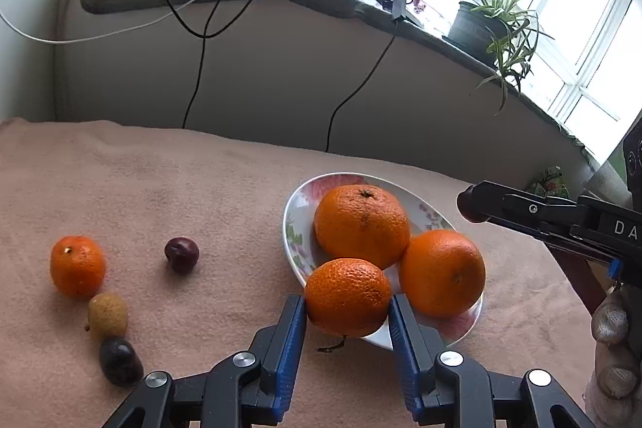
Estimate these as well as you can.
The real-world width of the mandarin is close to 34 mm.
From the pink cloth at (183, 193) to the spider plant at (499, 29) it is 570 mm.
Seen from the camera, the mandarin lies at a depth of 109 mm.
